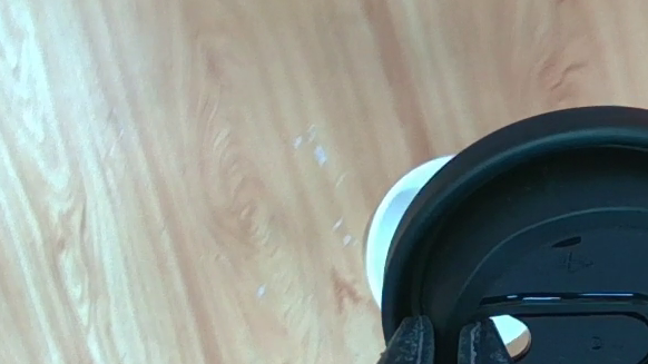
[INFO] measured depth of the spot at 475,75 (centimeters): 41
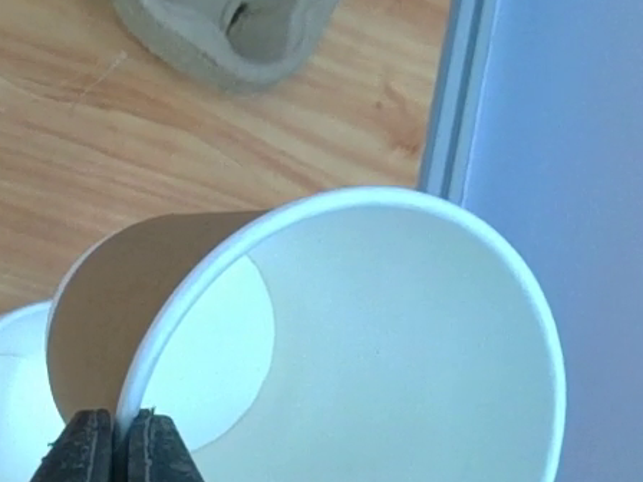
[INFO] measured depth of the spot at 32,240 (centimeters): 43
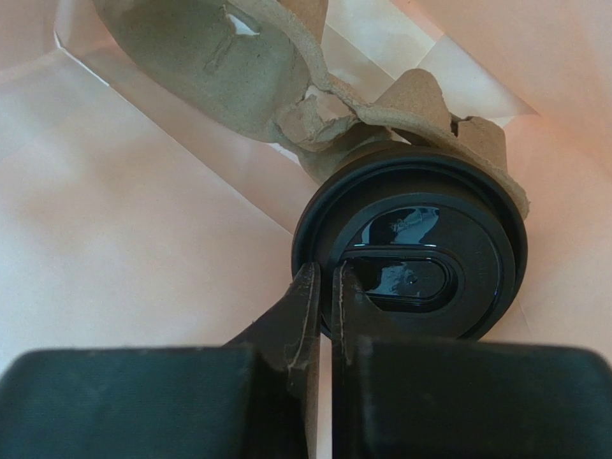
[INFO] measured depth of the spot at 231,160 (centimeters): 27
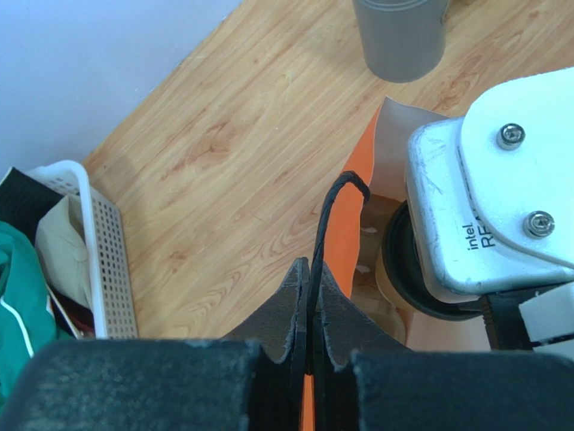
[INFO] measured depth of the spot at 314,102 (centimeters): 53
